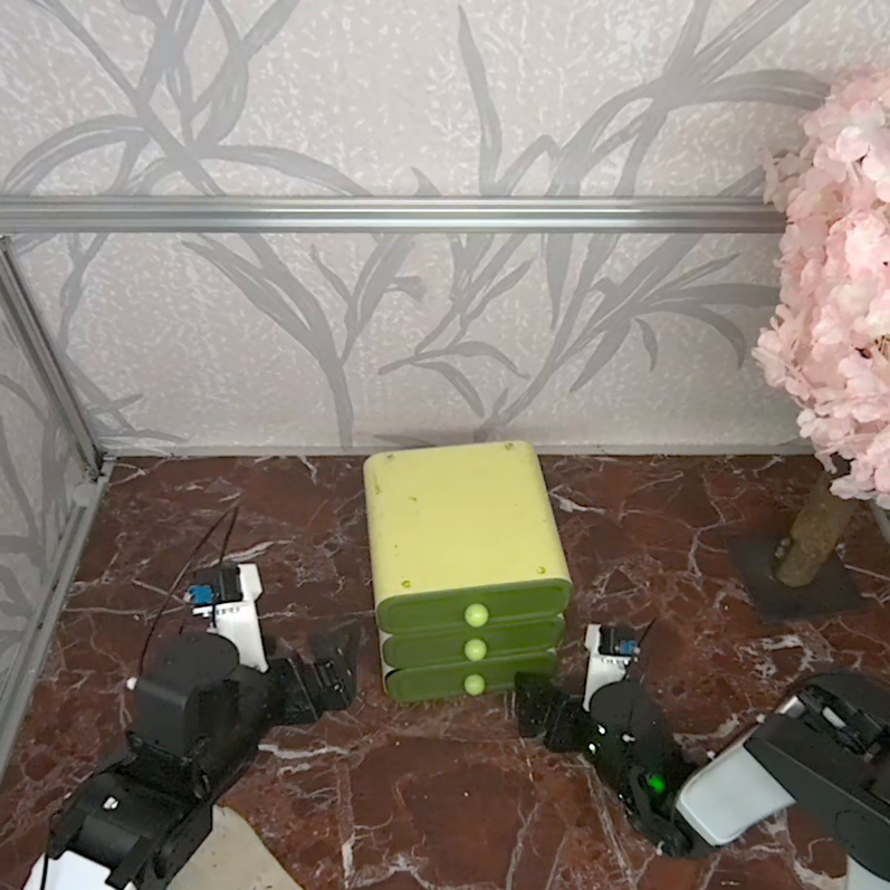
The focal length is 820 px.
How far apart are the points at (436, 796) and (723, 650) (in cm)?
40.0
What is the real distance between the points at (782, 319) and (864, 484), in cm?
20.7
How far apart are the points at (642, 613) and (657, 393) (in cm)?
34.6
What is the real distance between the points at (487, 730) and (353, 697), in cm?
30.5
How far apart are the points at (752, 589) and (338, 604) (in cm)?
54.0
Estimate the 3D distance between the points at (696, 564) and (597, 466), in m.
0.215
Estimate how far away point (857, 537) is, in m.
1.135
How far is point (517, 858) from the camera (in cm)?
85.7
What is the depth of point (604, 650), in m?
0.862
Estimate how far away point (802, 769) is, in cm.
52.3
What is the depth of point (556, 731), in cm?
86.3
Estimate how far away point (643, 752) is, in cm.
73.8
